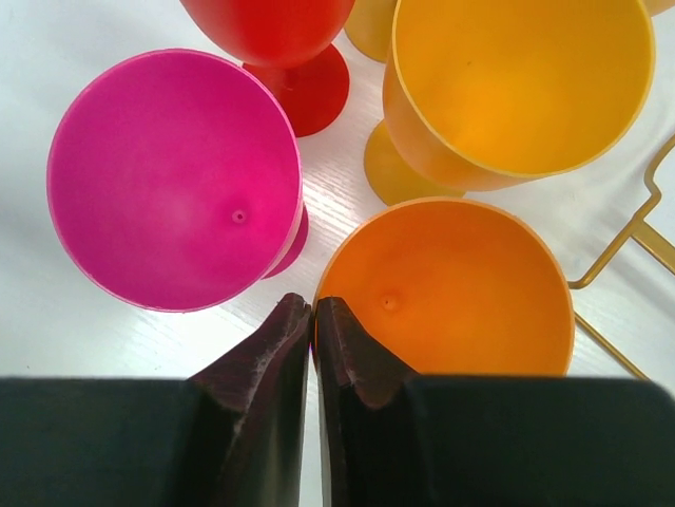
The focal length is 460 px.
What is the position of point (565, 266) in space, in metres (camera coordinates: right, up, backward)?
(0.154, -0.009, -0.311)

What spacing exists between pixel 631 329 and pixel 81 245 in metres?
0.330

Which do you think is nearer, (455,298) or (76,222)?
(76,222)

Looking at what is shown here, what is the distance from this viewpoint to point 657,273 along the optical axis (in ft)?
1.024

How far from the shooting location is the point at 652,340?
0.311 meters

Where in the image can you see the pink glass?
(175, 180)

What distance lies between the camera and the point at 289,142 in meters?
0.149

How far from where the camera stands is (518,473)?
0.101 ft

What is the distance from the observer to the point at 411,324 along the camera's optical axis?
17.6cm

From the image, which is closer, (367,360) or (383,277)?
(367,360)

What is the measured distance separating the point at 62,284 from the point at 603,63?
326 millimetres

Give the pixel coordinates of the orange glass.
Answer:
(451,285)

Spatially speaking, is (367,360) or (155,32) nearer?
(367,360)

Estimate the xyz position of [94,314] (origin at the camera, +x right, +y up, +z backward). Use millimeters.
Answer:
(-166, -41, -302)

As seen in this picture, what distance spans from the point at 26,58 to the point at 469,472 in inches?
15.15

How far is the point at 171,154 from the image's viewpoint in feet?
0.639

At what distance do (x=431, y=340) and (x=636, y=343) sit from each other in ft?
0.709

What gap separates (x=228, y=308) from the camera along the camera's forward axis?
0.305 m

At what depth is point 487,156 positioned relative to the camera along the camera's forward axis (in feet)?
0.697
